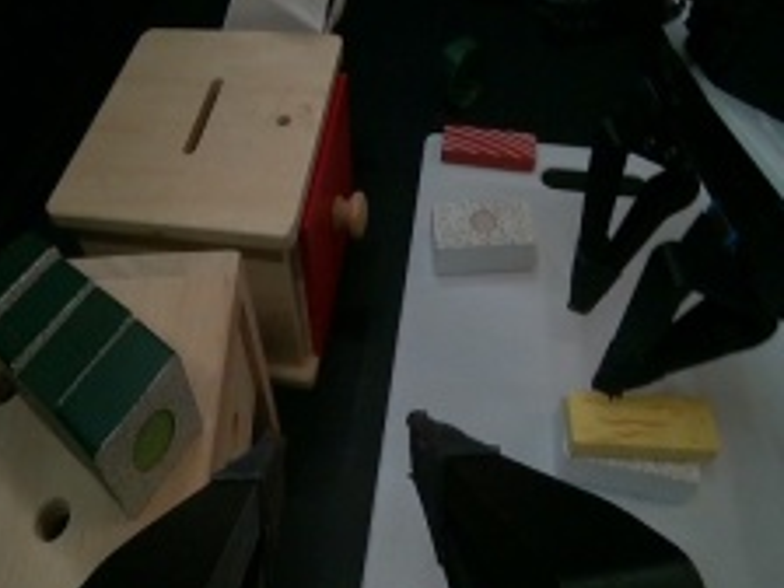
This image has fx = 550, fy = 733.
The range from the camera to the yellow-topped block at (635, 428) is 29.0 centimeters.
Based on the photo, the length of the speckled white rice block at (491, 232) is estimated at 6.7 centimeters.
